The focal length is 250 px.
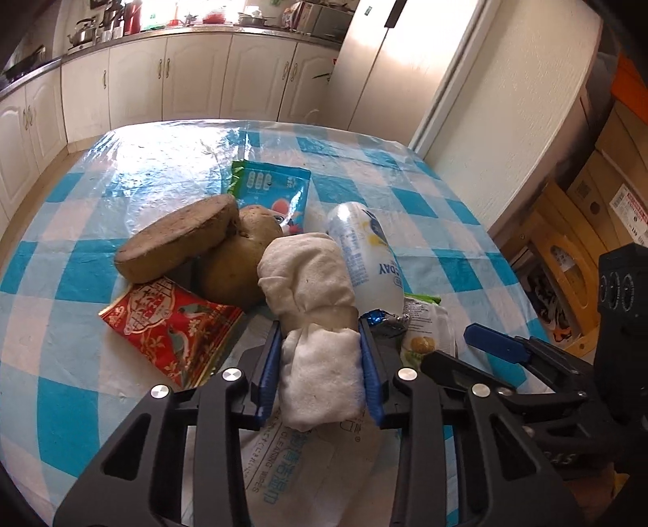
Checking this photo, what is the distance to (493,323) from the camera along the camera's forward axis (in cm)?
20.2

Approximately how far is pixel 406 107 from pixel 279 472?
830mm

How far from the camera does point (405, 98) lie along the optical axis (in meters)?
0.611

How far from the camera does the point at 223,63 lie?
105.4cm

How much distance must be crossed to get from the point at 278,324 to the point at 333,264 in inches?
1.55

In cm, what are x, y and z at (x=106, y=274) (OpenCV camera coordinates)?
(-14.9, 0.6, 12.5)

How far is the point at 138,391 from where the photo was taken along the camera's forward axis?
92 mm

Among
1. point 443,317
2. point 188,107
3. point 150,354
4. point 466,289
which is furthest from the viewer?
point 188,107

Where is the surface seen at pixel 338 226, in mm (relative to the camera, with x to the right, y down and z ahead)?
(12, -27, 170)

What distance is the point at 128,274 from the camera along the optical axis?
0.376 ft

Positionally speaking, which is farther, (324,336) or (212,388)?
(324,336)

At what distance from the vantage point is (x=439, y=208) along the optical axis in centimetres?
32.2

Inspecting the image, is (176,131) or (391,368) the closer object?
(391,368)

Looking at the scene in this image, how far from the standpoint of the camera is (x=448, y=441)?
117 mm

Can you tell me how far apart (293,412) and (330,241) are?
0.280 ft

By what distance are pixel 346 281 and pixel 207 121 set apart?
1.169 feet

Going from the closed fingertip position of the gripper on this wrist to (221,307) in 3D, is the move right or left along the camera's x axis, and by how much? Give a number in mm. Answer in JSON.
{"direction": "left", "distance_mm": 51}

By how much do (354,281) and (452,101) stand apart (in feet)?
1.488

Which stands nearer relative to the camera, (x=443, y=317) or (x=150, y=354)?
(x=150, y=354)

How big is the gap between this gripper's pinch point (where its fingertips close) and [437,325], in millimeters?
79

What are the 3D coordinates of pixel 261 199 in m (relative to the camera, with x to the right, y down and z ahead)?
(-0.049, -0.054, 0.196)

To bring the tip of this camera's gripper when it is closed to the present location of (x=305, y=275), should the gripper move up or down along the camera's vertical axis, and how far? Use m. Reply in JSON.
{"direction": "up", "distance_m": 0.030}

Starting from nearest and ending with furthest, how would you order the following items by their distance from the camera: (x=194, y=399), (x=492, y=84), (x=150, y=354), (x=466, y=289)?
(x=194, y=399), (x=150, y=354), (x=466, y=289), (x=492, y=84)

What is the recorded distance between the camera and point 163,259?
0.379 feet

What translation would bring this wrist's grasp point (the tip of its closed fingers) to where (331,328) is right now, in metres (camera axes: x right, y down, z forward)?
(0.005, -0.007, -0.024)

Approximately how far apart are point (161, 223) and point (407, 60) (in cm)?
84.6

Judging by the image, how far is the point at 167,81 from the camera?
992 mm
